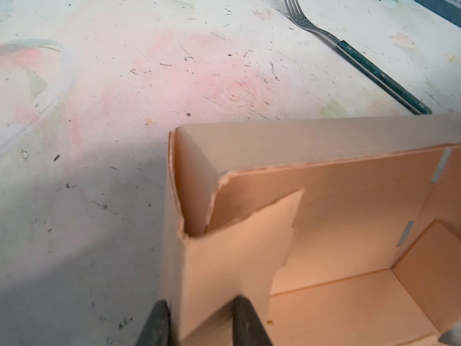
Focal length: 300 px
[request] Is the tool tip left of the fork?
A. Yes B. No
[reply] A. Yes
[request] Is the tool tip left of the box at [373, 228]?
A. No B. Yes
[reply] B. Yes
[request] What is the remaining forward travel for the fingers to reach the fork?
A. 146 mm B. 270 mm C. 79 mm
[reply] B. 270 mm
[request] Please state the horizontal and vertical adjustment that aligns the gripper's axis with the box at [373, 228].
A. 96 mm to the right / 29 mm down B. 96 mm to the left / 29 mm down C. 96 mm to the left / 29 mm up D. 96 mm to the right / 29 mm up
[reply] A. 96 mm to the right / 29 mm down
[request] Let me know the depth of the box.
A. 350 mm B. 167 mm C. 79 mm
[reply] B. 167 mm
